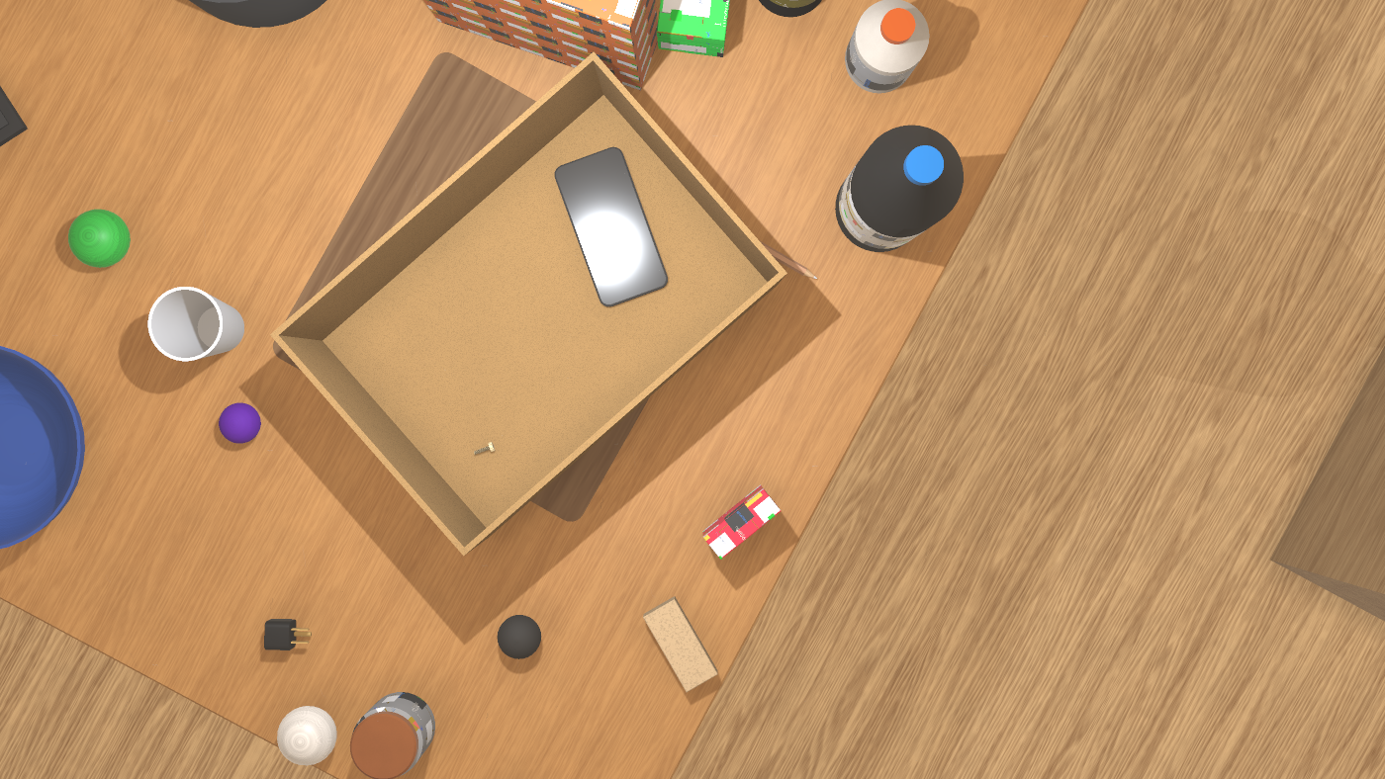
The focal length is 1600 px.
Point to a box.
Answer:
(680, 644)

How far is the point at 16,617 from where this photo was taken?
8.215ft

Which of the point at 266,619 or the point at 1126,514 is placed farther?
the point at 1126,514

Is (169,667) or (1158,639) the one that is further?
(1158,639)

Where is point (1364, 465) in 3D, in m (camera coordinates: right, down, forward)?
(0.984, 0.111, 2.344)

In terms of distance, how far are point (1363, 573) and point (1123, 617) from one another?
0.422m

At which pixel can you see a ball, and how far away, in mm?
[99, 238], 1530 mm

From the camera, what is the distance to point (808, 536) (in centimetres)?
250.3

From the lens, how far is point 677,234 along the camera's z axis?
1582mm

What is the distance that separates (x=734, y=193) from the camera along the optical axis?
158.5cm

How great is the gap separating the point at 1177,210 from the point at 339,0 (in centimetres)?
144.1

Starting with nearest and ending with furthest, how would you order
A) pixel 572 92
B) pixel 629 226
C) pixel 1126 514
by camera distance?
pixel 572 92, pixel 629 226, pixel 1126 514

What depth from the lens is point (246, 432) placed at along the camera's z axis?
155.1cm

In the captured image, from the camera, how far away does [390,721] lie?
1486mm

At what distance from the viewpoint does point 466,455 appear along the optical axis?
1582 mm

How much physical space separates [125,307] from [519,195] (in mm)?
407

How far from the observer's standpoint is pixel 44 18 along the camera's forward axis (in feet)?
5.200

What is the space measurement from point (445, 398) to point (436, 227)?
0.172m

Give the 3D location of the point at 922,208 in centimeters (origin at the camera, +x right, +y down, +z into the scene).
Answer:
(19.0, -15.0, 132.5)
